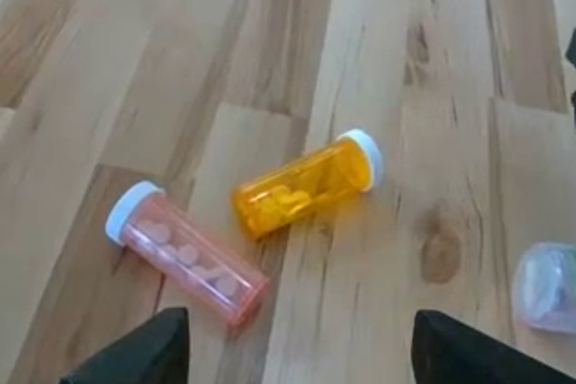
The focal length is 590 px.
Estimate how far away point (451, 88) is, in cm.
30.7
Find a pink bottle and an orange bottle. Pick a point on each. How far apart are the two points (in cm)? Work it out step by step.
Pink bottle: pixel (189, 261), depth: about 22.8 cm
Orange bottle: pixel (304, 190), depth: about 25.2 cm
Offset across the image: about 5.4 cm
Depth offset = 25.2 - 22.8 = 2.4 cm
Total distance = sqrt(offset across the image^2 + depth offset^2) = sqrt(5.4^2 + 2.4^2) = 5.9 cm
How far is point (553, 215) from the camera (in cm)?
27.3
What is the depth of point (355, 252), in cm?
25.1
